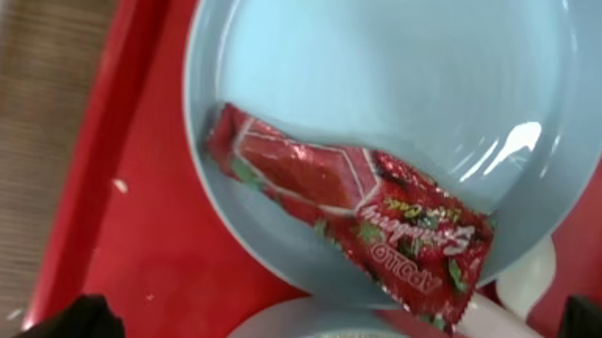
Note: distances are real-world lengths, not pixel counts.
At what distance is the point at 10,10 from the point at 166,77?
0.186 ft

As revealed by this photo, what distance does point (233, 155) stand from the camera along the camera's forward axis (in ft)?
0.64

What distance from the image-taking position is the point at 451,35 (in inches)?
8.37

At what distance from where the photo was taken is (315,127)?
0.21 meters

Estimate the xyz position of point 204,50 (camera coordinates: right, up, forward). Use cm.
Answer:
(-3.6, 4.4, 19.1)

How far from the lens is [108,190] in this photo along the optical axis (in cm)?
20.5

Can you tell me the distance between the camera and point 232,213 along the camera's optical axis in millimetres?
208

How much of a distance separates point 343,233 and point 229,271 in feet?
0.18

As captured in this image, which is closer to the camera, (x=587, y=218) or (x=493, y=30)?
(x=493, y=30)

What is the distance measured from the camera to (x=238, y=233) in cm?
20.9

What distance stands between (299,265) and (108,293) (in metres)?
0.08

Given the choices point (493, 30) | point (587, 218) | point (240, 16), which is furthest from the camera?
point (587, 218)

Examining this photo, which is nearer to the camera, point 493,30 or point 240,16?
point 240,16

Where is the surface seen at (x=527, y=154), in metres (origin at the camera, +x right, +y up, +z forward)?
(0.105, 0.007, 0.228)

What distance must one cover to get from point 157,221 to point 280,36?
0.09 m

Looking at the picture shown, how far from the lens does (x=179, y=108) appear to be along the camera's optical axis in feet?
0.66

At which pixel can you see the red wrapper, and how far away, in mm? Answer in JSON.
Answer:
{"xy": [355, 212], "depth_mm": 204}

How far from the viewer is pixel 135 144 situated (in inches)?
7.99
